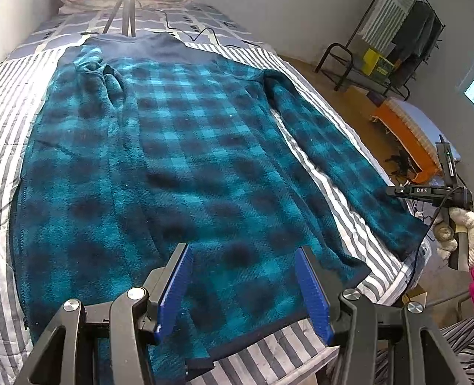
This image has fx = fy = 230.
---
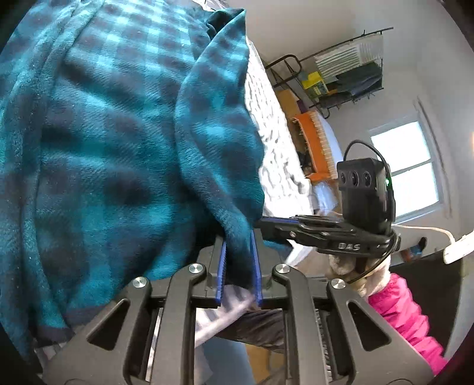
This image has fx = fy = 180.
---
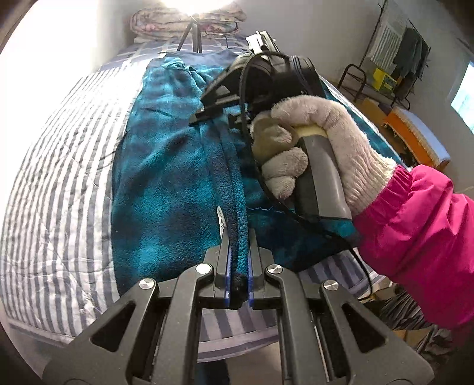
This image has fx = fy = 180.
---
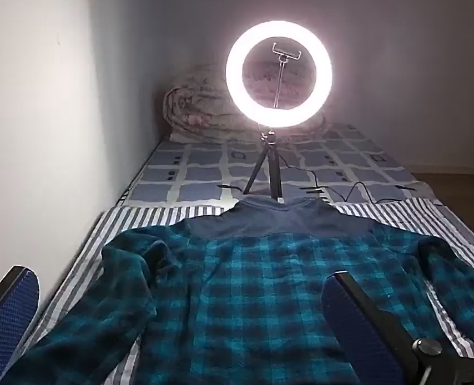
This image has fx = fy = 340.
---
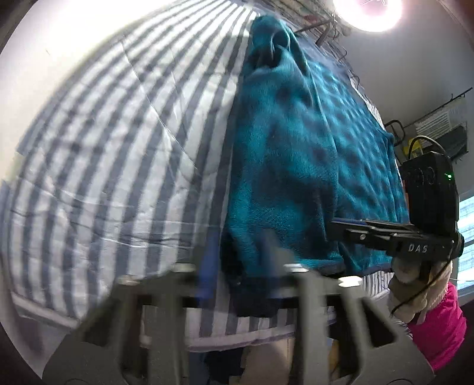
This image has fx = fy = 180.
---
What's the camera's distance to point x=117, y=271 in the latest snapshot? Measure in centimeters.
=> It's about 9.6 cm away.
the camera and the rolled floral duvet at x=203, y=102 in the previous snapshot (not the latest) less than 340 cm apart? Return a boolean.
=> true
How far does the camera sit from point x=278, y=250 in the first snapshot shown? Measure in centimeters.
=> Roughly 23.7 cm.
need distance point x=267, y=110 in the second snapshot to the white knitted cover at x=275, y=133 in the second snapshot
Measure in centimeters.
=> Straight line: 6.0 cm.
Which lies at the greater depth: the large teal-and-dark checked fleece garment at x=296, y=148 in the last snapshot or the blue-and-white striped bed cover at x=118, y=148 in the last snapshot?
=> The large teal-and-dark checked fleece garment, it's more distant.
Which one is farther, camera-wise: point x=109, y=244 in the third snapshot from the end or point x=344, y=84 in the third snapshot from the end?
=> Point x=344, y=84 in the third snapshot from the end lies farther out.
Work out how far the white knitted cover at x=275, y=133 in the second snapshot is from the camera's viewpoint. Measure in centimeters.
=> It's 37.6 cm away.
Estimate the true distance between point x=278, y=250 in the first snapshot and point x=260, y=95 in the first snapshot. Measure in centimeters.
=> It's about 30.1 cm.
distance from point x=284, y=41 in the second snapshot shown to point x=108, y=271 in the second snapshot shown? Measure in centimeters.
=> Roughly 216.4 cm in a straight line.
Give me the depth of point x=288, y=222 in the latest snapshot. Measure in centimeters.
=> It's roughly 16.0 cm from the lens.
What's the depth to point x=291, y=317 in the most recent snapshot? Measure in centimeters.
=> It's 14.6 cm away.
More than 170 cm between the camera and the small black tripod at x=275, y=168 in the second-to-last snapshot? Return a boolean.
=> false
